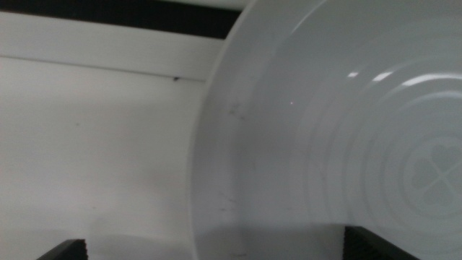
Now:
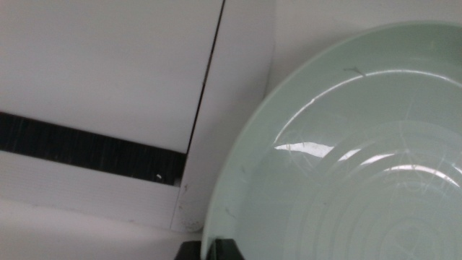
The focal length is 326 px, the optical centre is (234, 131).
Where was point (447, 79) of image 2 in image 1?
out of view
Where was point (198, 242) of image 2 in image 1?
on the gripper
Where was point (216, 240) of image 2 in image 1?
on the gripper
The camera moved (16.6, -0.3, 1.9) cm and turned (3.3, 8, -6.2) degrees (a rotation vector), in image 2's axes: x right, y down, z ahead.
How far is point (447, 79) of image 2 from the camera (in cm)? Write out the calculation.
In image 1: out of view, so can't triangulate
Depth ≈ 13.0 cm
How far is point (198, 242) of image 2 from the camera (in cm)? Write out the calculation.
In image 1: it moves with the camera, so can't triangulate
Depth ≈ 10.7 cm
